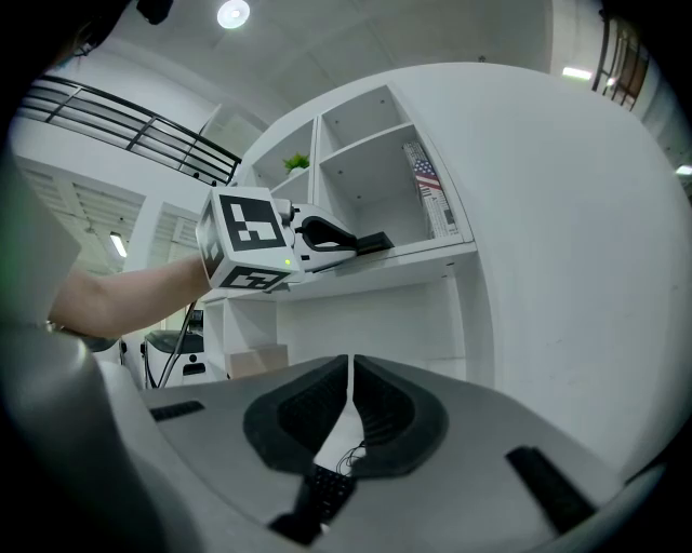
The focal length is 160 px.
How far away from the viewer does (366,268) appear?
0.901 ft

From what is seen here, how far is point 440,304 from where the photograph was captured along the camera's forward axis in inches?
17.19

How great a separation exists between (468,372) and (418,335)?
173 millimetres

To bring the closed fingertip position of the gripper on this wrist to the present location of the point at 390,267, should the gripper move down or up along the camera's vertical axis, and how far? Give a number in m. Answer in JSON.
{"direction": "up", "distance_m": 0.066}

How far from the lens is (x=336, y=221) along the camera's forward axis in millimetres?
238

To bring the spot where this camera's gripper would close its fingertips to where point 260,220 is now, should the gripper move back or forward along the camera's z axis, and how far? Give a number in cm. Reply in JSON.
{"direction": "forward", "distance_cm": 2.1}

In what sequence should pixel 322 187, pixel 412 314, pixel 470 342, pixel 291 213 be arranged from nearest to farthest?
pixel 291 213
pixel 470 342
pixel 322 187
pixel 412 314

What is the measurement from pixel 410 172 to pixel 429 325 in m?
0.465

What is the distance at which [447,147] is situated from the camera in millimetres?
242

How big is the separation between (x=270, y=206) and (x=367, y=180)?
16.41 inches

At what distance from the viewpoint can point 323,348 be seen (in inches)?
23.60

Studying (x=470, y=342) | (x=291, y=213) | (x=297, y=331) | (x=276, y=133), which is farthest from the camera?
(x=276, y=133)

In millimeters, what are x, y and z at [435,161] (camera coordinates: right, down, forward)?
(160, -210, 243)

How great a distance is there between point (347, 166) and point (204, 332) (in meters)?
0.908

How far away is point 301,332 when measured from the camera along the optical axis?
26.19 inches

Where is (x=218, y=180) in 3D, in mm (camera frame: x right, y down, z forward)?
(-2240, -1643, 2149)

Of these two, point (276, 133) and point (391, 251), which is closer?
point (391, 251)

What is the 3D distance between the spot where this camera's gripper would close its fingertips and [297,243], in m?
0.136

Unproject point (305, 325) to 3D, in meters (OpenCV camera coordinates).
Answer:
(-0.180, 0.212, 0.659)

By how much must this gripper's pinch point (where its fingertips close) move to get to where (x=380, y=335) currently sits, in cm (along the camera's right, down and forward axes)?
(11.1, 14.3, 40.2)

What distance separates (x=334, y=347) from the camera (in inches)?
22.75

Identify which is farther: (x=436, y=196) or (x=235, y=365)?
(x=235, y=365)

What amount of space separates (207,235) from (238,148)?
3945 mm

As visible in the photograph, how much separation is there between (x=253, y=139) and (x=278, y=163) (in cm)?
322.3

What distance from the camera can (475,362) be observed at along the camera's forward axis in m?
0.259

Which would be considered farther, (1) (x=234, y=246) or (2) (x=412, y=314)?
(2) (x=412, y=314)

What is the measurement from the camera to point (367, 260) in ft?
0.903
